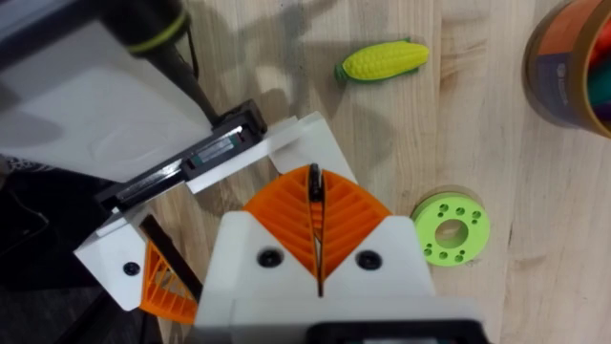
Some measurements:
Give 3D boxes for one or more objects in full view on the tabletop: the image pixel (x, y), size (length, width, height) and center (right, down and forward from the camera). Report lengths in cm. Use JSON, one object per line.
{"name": "yellow toy corn", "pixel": [386, 60], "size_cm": [8.9, 3.2, 3.4], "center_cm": [7.2, -10.8, 33.8]}

